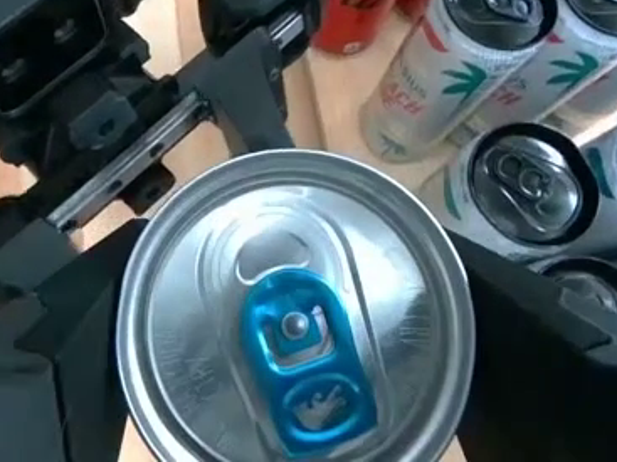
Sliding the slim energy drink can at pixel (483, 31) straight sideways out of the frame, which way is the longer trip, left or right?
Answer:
left
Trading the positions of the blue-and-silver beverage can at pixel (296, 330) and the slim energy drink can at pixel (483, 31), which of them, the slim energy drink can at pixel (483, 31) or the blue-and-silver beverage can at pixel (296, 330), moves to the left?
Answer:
the slim energy drink can
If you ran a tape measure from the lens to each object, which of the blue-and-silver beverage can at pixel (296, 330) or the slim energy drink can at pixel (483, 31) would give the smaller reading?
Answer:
the blue-and-silver beverage can
